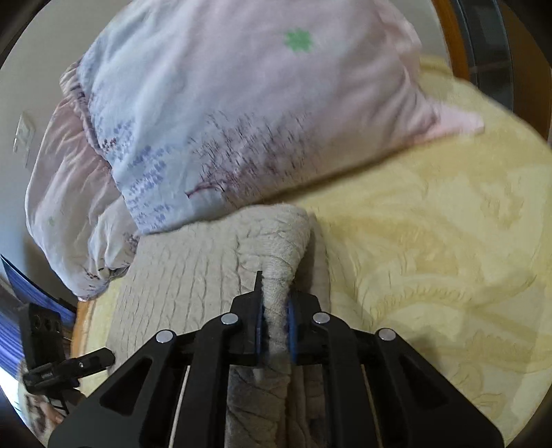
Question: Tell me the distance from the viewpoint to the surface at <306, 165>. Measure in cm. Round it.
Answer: 18 centimetres

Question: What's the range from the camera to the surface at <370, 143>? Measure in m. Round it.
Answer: 0.17 metres

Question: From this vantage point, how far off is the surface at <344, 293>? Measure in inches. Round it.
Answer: 5 inches

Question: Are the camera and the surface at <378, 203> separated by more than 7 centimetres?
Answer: Yes

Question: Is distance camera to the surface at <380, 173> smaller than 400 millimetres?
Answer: Yes

